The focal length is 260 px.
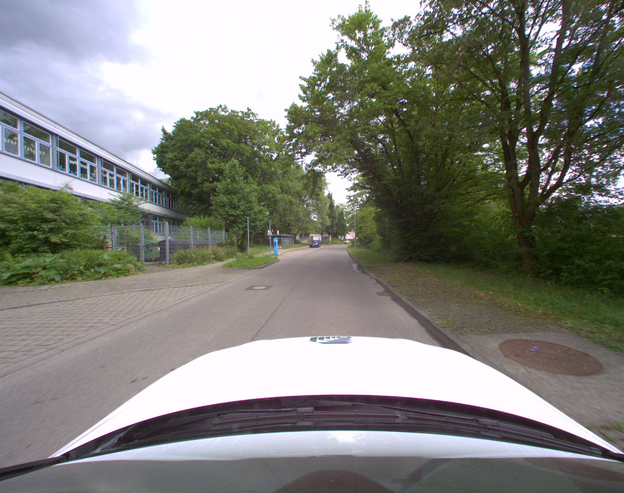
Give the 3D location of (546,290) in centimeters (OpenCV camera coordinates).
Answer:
(554, 103, 570)

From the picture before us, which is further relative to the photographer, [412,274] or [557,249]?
[412,274]

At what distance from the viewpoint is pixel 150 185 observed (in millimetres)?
32804

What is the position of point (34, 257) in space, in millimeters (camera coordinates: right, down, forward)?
(-9914, 361, 9820)

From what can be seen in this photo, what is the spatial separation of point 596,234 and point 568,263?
95 cm

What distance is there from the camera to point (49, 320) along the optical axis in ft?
17.7

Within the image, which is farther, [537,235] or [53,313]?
[537,235]

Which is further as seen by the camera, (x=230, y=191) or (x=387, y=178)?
(x=230, y=191)

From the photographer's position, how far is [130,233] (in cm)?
1755

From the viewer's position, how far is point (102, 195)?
2372cm

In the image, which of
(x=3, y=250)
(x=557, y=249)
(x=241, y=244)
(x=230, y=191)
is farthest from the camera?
(x=241, y=244)

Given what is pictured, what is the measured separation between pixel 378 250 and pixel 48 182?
26658mm

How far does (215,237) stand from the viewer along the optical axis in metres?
22.1

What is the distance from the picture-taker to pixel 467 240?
36.9 ft

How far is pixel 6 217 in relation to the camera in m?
10.0

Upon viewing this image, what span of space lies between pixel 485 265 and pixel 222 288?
10.3 metres

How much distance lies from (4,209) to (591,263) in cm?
1811

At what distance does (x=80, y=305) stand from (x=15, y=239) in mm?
5968

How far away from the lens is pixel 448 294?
6.09m

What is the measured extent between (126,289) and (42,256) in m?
4.49

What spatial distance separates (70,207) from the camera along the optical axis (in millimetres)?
10392

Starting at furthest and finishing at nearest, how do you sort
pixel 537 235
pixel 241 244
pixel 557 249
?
pixel 241 244 > pixel 537 235 > pixel 557 249

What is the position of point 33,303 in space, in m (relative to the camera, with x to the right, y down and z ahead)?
(-6.88, 1.38, 6.83)
